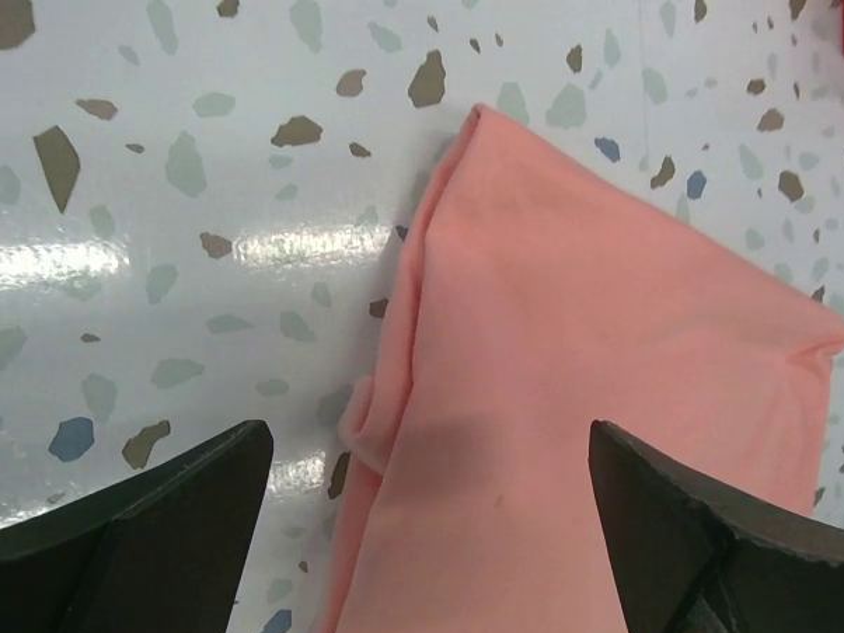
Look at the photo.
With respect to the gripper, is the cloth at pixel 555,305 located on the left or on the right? With respect to the fingers, the cloth at pixel 555,305 is located on the right.
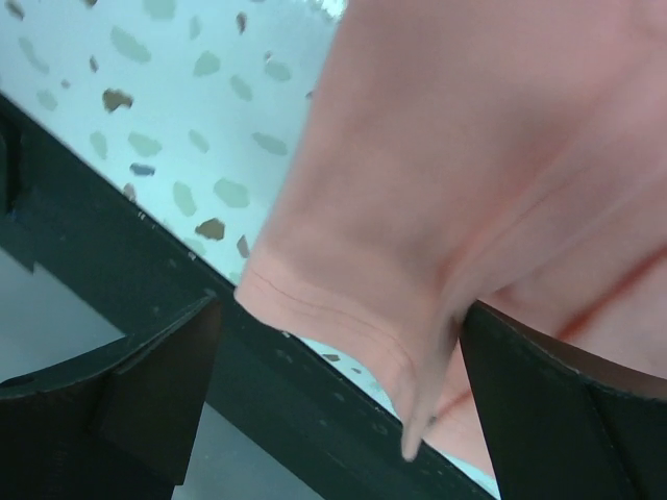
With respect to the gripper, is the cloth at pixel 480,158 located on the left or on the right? With respect to the fingers, the cloth at pixel 480,158 is located on the right.
